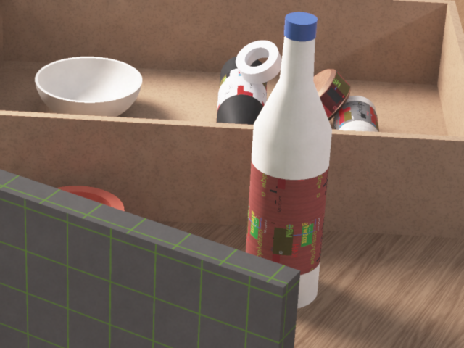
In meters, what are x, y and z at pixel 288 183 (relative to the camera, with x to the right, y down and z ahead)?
(0.055, 0.009, 1.412)

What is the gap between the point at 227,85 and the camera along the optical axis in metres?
1.807

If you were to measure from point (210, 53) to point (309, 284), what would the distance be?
21.74 inches

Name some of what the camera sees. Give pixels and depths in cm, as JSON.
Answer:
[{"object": "bottle", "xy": [291, 164], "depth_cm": 140.1}]

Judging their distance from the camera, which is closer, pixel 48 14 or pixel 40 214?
pixel 40 214

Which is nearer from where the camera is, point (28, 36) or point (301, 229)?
point (301, 229)

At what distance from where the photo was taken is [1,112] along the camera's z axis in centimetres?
157.0

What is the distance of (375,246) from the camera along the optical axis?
62.89 inches

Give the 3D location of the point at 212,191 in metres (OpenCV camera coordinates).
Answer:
(-0.021, 0.019, 1.603)

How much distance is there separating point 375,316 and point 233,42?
57.8 cm

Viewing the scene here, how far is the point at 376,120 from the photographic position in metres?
1.768

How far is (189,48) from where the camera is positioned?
1947 millimetres

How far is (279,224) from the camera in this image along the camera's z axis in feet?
4.707

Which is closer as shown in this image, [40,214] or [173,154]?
[40,214]

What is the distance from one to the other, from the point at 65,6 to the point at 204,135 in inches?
17.27

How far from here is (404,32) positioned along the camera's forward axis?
6.323ft

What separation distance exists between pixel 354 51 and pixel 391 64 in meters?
0.053

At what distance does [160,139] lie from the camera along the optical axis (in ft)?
5.165
